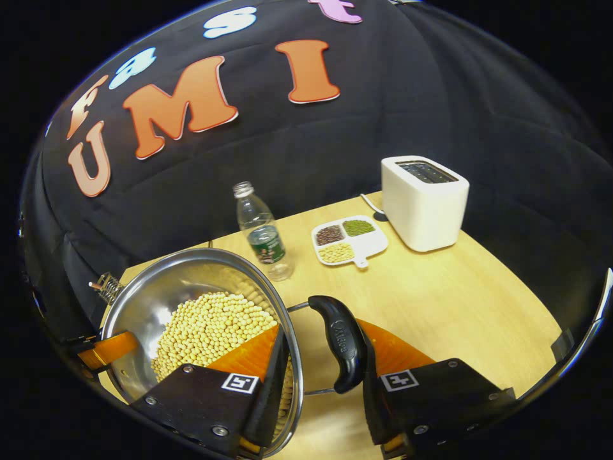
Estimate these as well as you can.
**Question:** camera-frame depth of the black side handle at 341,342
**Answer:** About 10 cm.

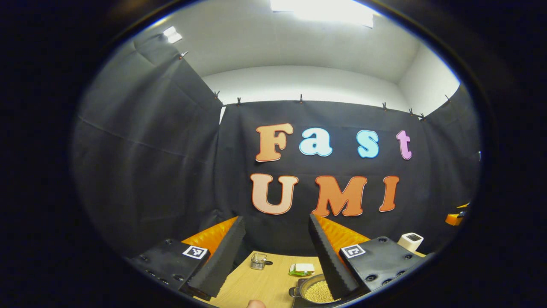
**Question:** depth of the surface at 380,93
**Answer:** About 162 cm.

